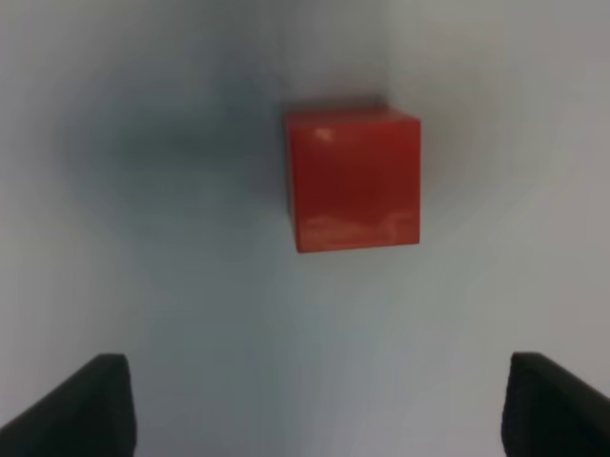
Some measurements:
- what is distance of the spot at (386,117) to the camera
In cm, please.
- The spot at (386,117) lies at roughly 19.0 cm from the camera.
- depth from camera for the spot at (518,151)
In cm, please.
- The spot at (518,151) is at a depth of 23.4 cm.
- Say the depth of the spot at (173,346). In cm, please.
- From where the picture was taken, the spot at (173,346) is about 24.8 cm away.
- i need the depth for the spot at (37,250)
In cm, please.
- Measured from the camera, the spot at (37,250) is 23.2 cm away.
